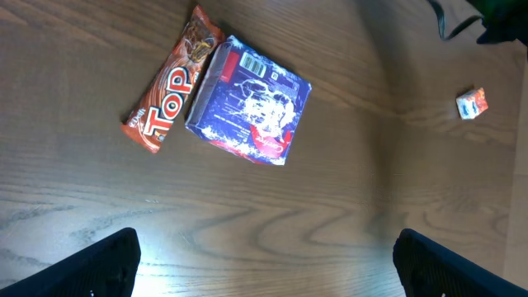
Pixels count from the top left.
Q: Forward gap along the approach axis between gripper tips and the purple snack pack near (247,104) (m)? A rough figure will do. Return JSON.
A: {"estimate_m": 0.24}
Q: Forward gap along the approach axis between gripper tips and the orange Top candy bar near (169,87) (m)? A rough figure will do. Return JSON.
A: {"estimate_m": 0.24}
Q: On which side, left or right, of the fingers is the orange Top candy bar near (169,87)? Return JSON.
A: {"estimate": "left"}
Q: Lateral offset, tool tip to the purple snack pack near (247,104) (m)? A rough figure will do. Return JSON. Use signs: + is right.
A: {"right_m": -0.02}
